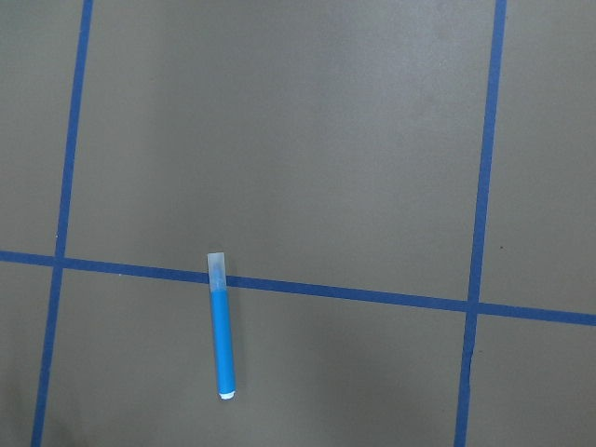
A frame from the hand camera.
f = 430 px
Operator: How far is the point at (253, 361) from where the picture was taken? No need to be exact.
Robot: ~40 centimeters.
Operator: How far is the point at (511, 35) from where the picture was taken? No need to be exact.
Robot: ~40 centimeters.
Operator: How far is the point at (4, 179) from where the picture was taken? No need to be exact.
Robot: ~43 centimeters.
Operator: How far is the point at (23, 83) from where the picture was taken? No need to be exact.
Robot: ~43 centimeters.
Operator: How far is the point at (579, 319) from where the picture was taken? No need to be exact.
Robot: ~38 centimeters.
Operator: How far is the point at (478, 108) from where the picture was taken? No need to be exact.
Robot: ~40 centimeters.
